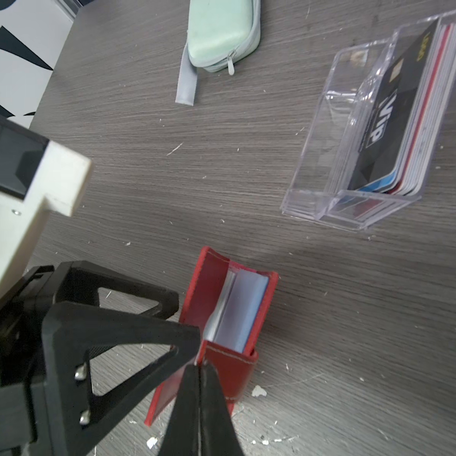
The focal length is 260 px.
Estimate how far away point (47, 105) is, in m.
0.54
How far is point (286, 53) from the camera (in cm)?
25.7
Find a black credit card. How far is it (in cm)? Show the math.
Pixel: (377, 165)
Endpoints: (370, 190), (411, 43)
Apparent span = √((411 - 370)² + (190 - 43)²) = 153 px
Real span ≈ 8.9 cm
Depth = focal length × real span / apparent span = 260 × 8.9 / 153 = 15.1 cm
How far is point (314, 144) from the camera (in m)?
0.21
